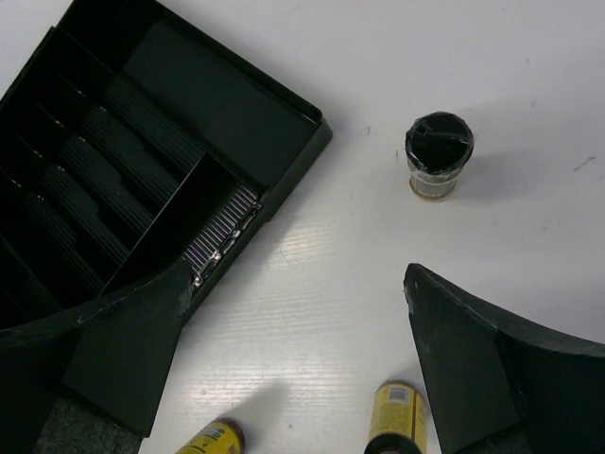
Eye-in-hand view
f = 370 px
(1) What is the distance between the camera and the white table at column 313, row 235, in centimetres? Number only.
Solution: 35.5
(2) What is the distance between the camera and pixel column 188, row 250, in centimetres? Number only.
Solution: 38.1
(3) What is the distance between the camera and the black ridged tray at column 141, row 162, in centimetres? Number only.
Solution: 40.4
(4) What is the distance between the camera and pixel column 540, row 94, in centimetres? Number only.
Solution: 31.6
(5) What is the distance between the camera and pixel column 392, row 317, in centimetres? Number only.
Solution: 32.8
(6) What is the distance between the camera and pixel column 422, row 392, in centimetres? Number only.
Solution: 31.5
